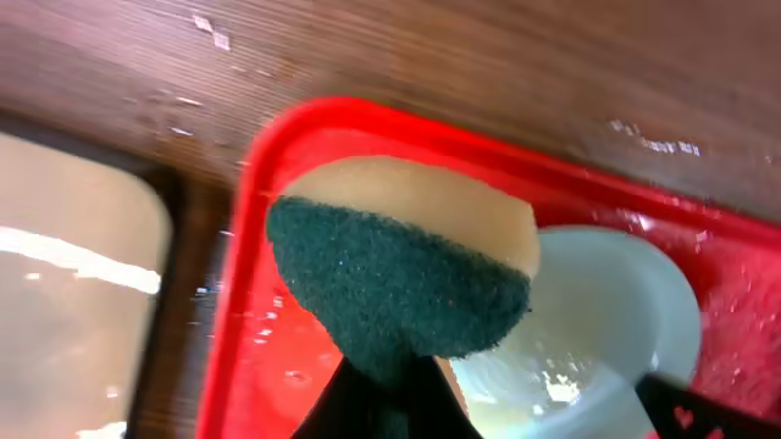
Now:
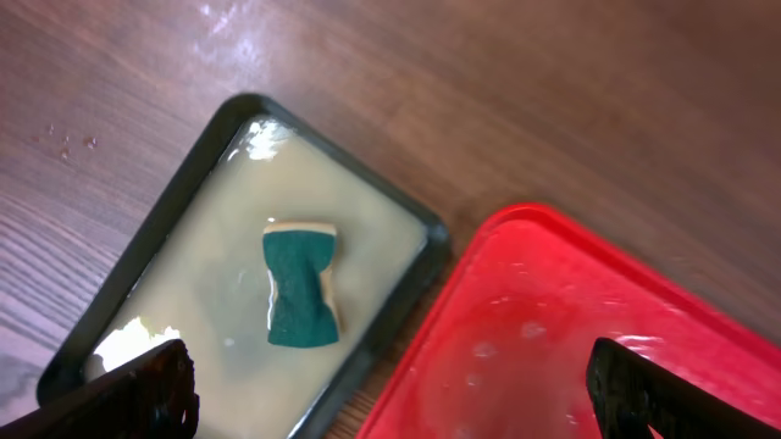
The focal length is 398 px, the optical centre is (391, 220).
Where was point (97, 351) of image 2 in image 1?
out of view
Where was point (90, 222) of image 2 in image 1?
out of view
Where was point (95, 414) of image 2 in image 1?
on the gripper
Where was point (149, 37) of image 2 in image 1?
out of view
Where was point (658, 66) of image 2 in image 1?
out of view
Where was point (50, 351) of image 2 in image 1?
out of view
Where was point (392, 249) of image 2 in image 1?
[143, 221]
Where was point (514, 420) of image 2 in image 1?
hidden
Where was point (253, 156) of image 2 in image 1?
out of view
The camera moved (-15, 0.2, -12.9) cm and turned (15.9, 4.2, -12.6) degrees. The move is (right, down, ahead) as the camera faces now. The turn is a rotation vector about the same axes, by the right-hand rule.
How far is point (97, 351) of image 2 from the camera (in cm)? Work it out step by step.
Same point in image 1: out of view, so can't triangulate
Depth ≈ 30.5 cm
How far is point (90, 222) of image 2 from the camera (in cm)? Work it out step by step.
Same point in image 1: out of view, so can't triangulate
Depth ≈ 30.1 cm
